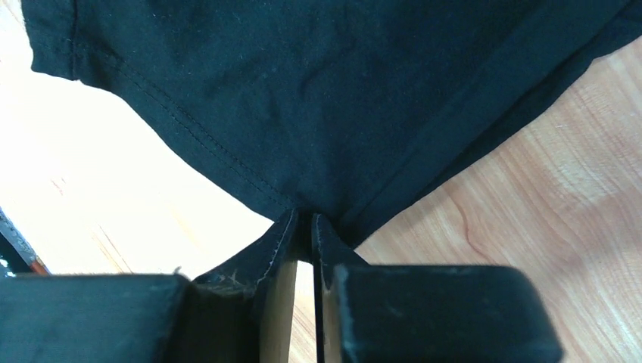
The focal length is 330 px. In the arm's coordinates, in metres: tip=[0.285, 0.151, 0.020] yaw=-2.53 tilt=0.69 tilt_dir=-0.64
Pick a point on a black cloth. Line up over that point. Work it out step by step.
Black cloth: at (328, 102)
Going straight down, the gripper lands at: (308, 214)
Offset right in the picture ≈ 0.010 m
Offset up in the picture ≈ 0.052 m
Picture right, in the arm's axes = (cos(yaw), sin(yaw)) = (cos(-2.53), sin(-2.53)) = (-0.819, -0.574)
Picture up, in the arm's axes = (-sin(yaw), cos(yaw)) = (0.574, -0.819)
Move = offset right × picture right + offset up × picture up = 0.010 × (-0.819, -0.574) + 0.052 × (0.574, -0.819) = (0.022, -0.048) m
New position = tip + move = (0.285, 0.151) + (0.022, -0.048) = (0.307, 0.103) m
Length of the move = √(0.022² + (-0.048)²) = 0.053 m
Lined up before moving (within 0.02 m)? 0.053 ≥ 0.02, so no
